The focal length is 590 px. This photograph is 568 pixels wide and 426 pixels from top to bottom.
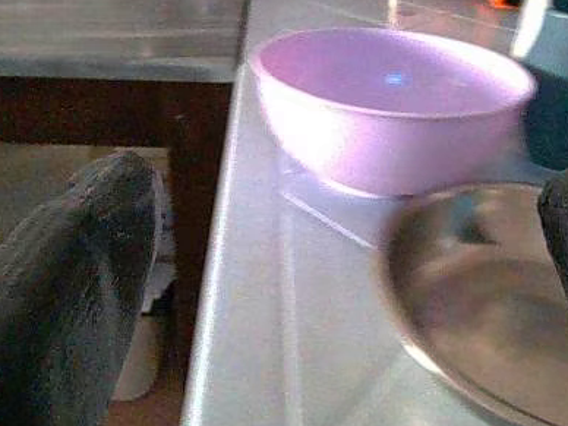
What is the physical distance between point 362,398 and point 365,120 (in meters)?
0.111

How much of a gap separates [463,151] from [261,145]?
5.21 inches

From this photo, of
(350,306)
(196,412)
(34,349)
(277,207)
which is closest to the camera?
(34,349)

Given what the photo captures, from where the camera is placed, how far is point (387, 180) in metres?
0.273

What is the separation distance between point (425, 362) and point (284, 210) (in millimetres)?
123

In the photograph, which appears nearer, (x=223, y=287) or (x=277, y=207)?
(x=223, y=287)

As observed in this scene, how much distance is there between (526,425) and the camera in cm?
16.7

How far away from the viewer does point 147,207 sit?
0.094 m

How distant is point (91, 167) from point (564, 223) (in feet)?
0.243

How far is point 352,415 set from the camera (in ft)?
0.633

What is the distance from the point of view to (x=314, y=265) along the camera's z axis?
257 millimetres

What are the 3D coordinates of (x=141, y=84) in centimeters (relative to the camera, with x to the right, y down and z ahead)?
(-12.0, -10.9, 49.8)

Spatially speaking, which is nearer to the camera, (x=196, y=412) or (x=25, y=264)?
(x=25, y=264)

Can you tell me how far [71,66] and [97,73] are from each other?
21 mm

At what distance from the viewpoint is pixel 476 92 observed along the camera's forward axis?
32.6cm

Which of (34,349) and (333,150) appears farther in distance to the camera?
(333,150)

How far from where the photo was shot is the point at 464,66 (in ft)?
1.117

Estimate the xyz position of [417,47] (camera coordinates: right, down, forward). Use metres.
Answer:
(0.082, -0.102, 0.356)

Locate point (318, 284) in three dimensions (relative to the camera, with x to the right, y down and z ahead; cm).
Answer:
(1.4, 2.9, 24.6)

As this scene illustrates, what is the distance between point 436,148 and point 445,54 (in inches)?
4.77

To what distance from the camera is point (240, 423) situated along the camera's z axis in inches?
7.45

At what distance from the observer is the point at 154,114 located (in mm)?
521

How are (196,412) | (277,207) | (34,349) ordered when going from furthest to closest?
(277,207), (196,412), (34,349)
